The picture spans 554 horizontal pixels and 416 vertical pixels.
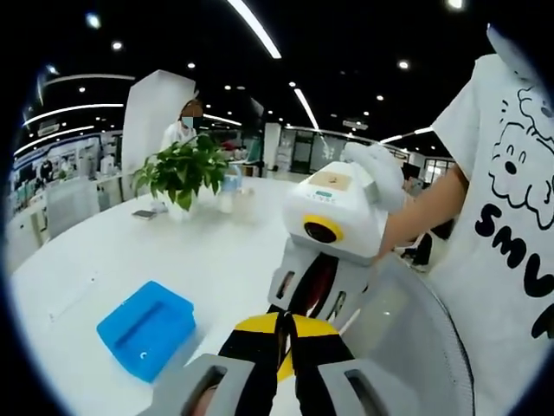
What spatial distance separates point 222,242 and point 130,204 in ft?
2.263

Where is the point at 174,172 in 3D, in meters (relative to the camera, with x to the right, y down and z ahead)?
(-0.389, -0.180, 0.529)

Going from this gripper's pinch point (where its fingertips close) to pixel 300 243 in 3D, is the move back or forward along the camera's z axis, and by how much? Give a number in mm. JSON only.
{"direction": "forward", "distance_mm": 45}

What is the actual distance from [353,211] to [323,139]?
20.231 ft

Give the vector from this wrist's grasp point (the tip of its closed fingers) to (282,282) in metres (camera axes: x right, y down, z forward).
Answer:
(-0.007, -0.007, 0.040)

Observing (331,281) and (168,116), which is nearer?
(331,281)

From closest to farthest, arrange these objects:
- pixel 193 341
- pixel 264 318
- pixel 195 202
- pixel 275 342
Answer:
pixel 275 342
pixel 264 318
pixel 193 341
pixel 195 202

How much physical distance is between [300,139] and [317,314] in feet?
20.021

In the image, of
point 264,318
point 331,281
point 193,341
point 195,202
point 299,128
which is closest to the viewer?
point 264,318

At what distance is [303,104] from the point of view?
431.7 centimetres

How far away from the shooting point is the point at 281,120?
17.413 feet

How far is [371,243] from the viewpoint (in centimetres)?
10.6

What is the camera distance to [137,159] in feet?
6.855

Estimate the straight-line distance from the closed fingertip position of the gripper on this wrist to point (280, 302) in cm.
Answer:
3.4

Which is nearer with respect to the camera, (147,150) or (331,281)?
(331,281)

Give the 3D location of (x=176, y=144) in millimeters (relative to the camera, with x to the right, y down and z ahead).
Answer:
(-432, -311, 570)

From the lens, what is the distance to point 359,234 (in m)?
0.099

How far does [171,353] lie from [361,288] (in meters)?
0.298

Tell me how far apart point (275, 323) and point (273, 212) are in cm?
77.1

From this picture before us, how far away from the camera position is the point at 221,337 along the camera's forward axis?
0.843 feet

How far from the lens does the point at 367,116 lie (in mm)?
4435

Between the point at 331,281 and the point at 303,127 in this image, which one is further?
the point at 303,127

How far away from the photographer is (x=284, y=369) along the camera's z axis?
114 mm

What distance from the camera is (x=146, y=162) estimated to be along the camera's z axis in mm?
532

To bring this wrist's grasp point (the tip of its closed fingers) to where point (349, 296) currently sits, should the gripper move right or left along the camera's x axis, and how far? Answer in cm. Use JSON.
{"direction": "right", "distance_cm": 4.6}

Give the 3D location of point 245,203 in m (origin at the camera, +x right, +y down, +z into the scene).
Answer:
(-0.153, -0.076, 0.663)

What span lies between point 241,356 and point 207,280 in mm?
373
